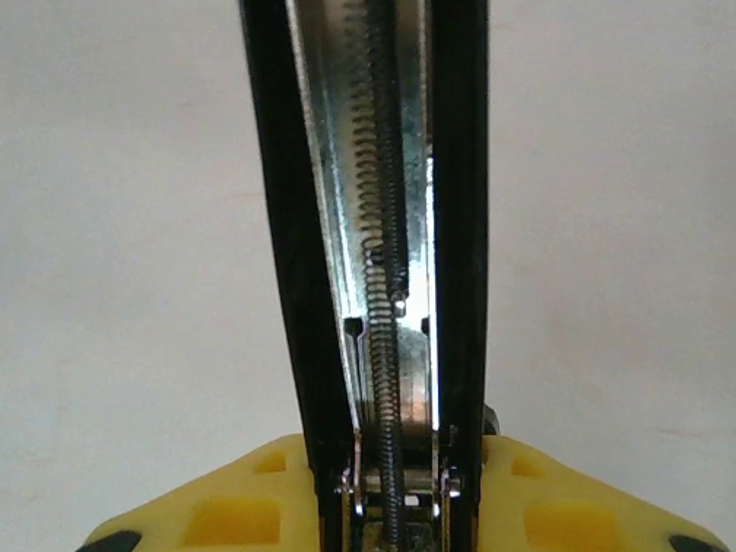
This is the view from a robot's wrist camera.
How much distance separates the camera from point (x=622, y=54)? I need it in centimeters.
18.4 centimeters
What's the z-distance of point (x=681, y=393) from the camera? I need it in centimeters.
17.0 centimeters
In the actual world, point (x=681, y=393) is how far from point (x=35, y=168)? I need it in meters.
0.270 meters
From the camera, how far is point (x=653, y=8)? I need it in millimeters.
182 millimeters
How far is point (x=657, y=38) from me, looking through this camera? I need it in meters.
0.181 meters
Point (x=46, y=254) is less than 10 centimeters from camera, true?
No
